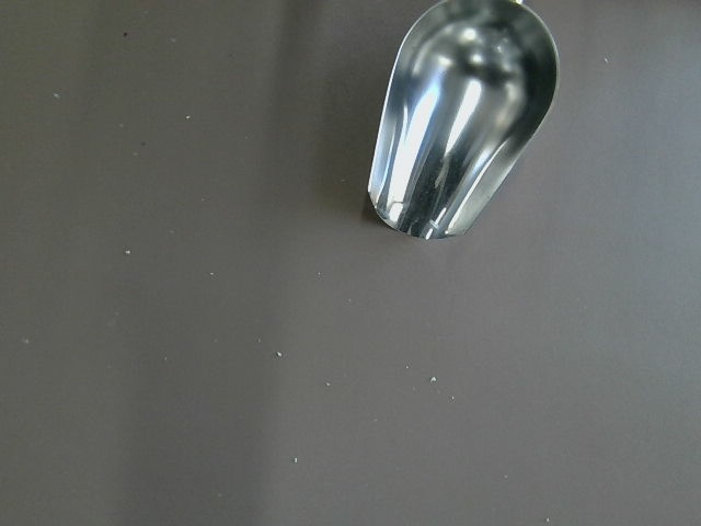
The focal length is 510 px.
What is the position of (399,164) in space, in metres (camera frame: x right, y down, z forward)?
(0.030, -0.060, 0.316)

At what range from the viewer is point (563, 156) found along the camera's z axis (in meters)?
0.341

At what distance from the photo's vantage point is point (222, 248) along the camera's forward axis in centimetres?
32.9

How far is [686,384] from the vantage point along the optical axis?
341mm

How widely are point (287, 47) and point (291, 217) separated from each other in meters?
0.112

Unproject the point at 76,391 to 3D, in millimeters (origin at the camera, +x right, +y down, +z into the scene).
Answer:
(-176, 83, 323)

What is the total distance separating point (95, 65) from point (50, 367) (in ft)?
0.646

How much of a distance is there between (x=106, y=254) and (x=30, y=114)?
0.103 metres

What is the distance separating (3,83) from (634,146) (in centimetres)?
41.9

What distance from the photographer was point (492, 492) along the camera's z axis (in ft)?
1.093

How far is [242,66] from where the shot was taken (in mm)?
332

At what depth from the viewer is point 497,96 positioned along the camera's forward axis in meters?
0.315

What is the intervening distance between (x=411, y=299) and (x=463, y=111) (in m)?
0.124

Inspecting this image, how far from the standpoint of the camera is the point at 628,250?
0.341 m

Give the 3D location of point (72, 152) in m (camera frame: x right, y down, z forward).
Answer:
(-0.180, -0.070, 0.326)

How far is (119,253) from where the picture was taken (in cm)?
32.6

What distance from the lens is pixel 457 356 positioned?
0.334 metres

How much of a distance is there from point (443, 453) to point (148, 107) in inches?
11.66
